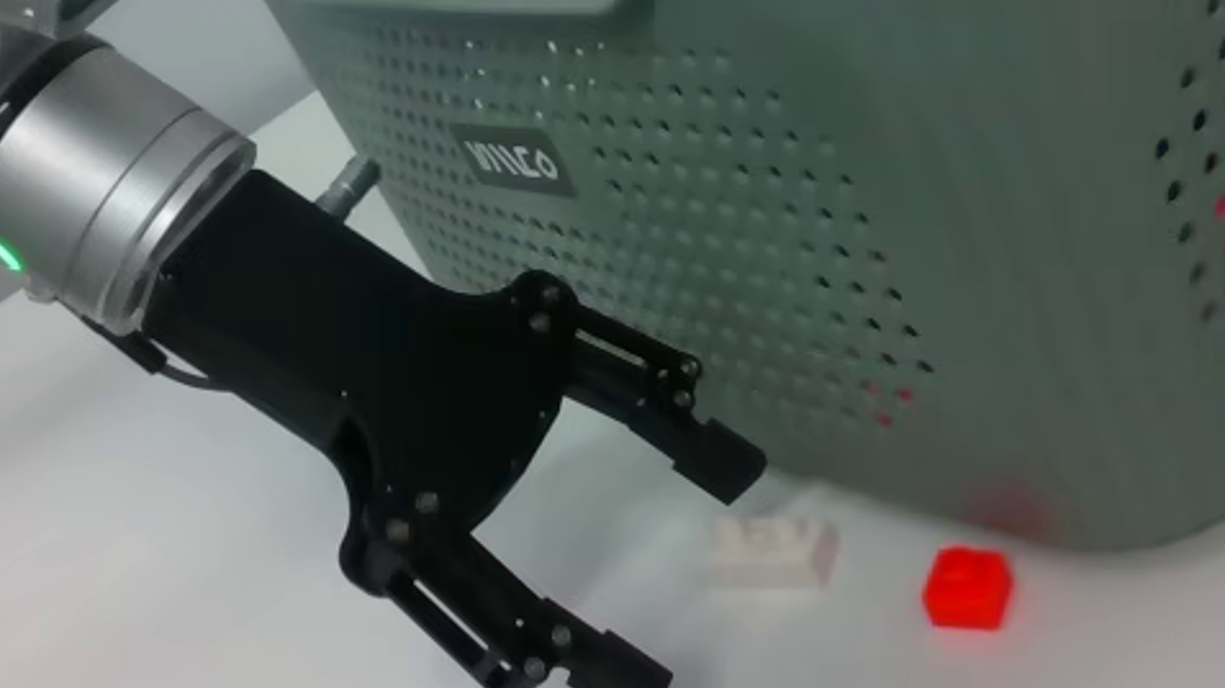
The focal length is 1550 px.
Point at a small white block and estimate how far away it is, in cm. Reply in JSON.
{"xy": [764, 553], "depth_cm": 40.9}
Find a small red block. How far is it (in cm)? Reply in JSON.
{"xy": [969, 586], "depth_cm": 35.9}
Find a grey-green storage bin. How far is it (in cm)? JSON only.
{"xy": [894, 52], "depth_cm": 29.7}
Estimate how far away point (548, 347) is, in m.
0.37
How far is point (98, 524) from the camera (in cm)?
58.0
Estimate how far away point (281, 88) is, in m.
0.95
